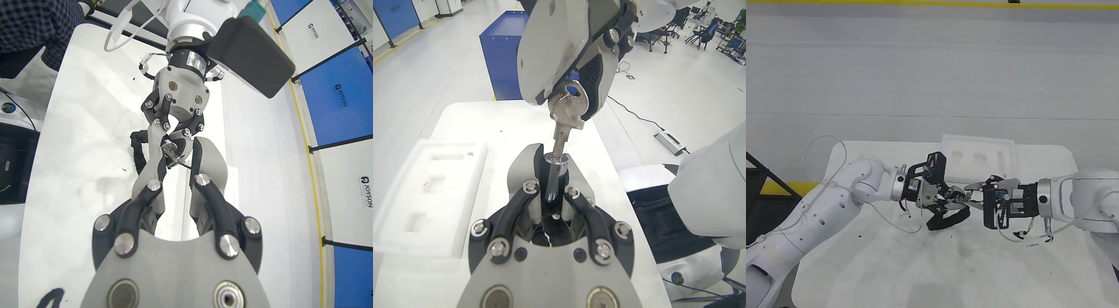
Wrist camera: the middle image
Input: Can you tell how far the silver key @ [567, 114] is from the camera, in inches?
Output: 3.6
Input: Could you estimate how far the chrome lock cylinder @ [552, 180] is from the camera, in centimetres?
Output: 10.7
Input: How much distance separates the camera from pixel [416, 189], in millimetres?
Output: 323
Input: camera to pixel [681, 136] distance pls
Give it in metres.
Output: 1.477
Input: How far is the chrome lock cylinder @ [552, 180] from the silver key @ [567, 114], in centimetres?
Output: 5.0
